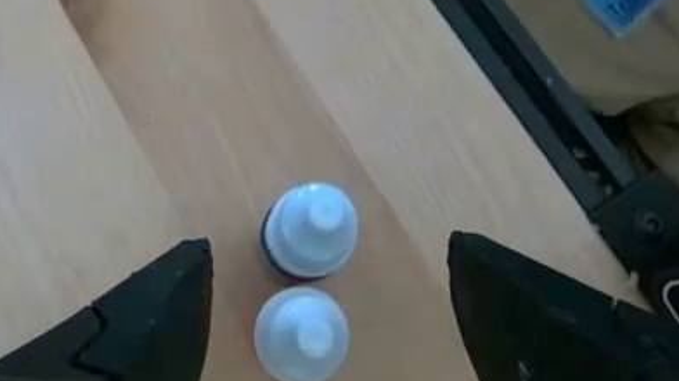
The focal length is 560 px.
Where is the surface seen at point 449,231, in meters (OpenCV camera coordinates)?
(0.027, 0.010, 0.147)

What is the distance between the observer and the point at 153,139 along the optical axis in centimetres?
13.8

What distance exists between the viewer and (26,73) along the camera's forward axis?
0.445 feet

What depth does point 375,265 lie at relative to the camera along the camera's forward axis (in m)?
0.142

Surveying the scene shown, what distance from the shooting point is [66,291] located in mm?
127

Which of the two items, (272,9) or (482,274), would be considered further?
(272,9)

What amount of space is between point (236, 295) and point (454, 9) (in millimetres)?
99

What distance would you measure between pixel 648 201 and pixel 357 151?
0.078 m

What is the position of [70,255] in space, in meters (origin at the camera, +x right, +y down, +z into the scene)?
(-0.065, 0.016, 0.129)

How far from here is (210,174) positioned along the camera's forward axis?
0.139m

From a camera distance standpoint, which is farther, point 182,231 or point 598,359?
point 182,231

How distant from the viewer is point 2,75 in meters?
0.134

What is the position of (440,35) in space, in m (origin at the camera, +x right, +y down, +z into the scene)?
(0.028, -0.043, 0.158)

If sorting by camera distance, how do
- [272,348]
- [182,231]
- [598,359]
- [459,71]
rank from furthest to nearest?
[459,71] > [182,231] > [272,348] > [598,359]

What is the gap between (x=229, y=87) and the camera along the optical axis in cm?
14.5

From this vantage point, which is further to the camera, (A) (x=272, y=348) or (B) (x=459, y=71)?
(B) (x=459, y=71)

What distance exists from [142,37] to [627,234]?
137 millimetres

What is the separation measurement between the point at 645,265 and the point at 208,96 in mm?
118

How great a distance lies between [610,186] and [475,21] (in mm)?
58

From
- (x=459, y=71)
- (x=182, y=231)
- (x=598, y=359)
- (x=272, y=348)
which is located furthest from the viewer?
(x=459, y=71)

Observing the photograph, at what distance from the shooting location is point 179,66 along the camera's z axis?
0.143 metres

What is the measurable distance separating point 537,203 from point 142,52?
0.111 metres

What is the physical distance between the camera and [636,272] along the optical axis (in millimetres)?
152
